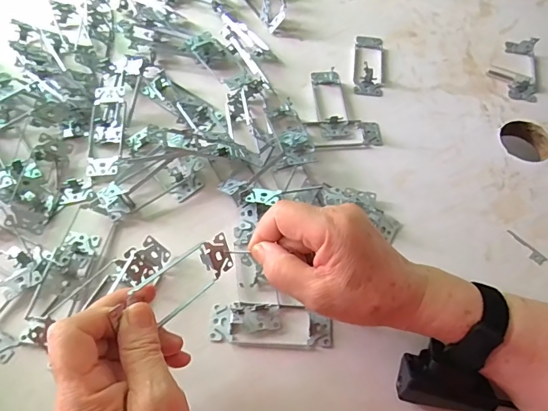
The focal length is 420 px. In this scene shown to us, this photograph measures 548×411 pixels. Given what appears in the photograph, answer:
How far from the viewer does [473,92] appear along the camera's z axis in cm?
50.6

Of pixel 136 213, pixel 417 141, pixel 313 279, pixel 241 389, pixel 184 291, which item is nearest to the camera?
pixel 313 279

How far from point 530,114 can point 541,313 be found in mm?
288

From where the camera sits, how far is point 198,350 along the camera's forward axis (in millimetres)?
359

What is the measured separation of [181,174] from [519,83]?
418 millimetres

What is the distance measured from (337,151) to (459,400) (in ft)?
0.885

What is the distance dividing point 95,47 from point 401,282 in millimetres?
476

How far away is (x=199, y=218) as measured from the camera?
16.81 inches

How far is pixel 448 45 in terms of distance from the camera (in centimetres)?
55.4

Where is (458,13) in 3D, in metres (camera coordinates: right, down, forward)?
(0.261, -0.272, 0.583)

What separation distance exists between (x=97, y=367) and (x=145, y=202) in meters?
0.207

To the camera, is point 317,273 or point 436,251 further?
point 436,251

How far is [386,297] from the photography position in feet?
0.927

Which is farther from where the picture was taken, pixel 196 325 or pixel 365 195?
pixel 365 195

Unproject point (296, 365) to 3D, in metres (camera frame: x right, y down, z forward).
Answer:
(0.019, 0.135, 0.353)

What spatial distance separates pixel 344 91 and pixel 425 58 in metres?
0.126

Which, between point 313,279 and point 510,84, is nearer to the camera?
point 313,279

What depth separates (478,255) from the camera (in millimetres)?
404

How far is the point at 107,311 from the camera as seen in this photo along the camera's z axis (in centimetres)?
27.1

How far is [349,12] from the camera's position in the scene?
58.4cm

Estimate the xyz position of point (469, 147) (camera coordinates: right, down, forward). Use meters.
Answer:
(0.222, -0.066, 0.467)

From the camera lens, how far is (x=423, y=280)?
0.981ft

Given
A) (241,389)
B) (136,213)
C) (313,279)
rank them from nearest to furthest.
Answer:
(313,279) → (241,389) → (136,213)
